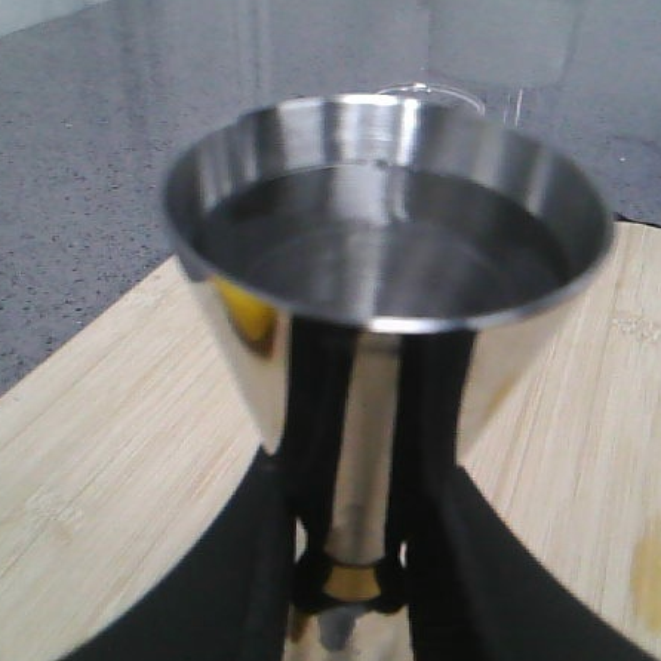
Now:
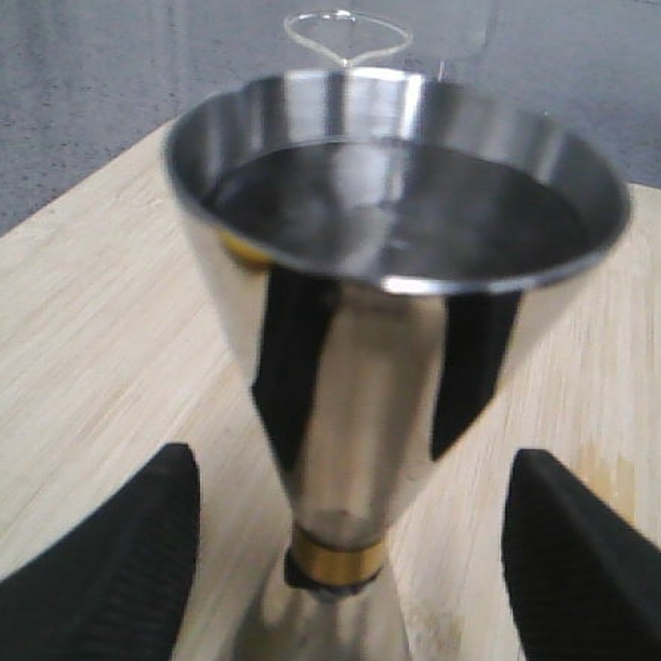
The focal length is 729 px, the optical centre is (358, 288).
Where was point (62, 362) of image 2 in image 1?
[170, 424]
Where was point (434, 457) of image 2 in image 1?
moved
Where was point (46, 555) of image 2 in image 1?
on the gripper
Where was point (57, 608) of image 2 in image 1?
on the gripper
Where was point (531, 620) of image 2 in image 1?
on the gripper
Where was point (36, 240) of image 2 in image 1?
[144, 306]
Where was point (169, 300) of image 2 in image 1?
hidden
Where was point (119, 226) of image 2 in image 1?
hidden
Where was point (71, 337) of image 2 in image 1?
[177, 400]
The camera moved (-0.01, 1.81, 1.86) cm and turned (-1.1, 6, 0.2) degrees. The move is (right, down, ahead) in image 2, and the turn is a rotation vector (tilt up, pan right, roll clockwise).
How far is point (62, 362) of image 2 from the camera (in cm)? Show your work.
Same point in image 1: (170, 424)
Lens distortion: small
Corrected for the turn = (170, 424) rotated by (1.1, -6, -0.2) degrees = (87, 415)
Parallax in y = 415 − 362 = 53 px
Pixels from centre = 415 − 288 = 127 px
Depth = (focal length × move down − pixels from centre × move ahead) / parallax = (729 × 1.81 − 127 × 1.86) / 53 = (1319.49 − 236.22) / 53 = 1083.27 / 53 = 20.4 cm
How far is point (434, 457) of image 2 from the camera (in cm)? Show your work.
Same point in image 1: it moved, so can't triangulate
Depth by eye ≈ 8.5 cm
